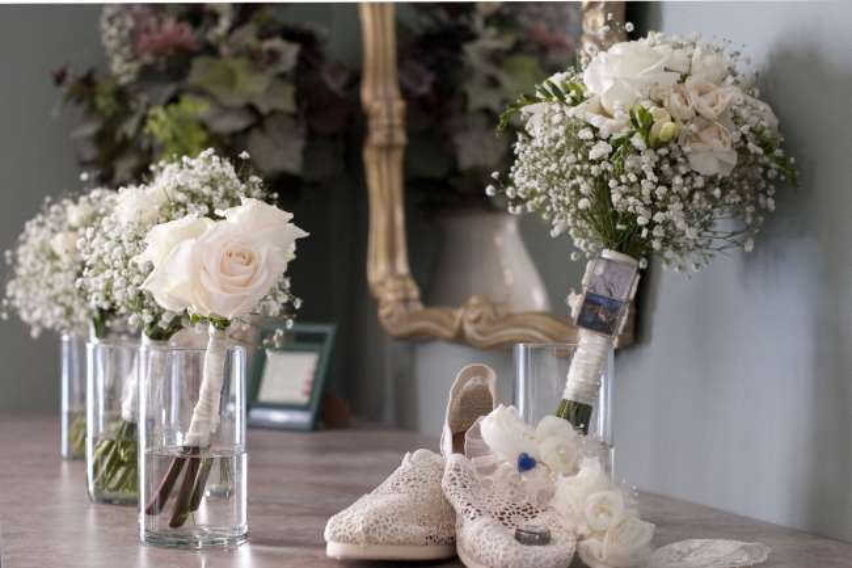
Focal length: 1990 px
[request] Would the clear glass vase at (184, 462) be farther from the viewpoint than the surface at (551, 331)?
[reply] nope
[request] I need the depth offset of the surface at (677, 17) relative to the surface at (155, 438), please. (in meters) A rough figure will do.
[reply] 0.3 m
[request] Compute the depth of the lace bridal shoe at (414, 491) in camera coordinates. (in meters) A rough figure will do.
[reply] 1.6 m
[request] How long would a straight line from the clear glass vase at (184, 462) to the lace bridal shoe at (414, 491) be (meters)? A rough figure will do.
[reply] 0.2 m
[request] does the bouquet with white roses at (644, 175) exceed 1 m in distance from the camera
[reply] yep
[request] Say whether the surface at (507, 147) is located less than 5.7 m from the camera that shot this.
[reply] yep
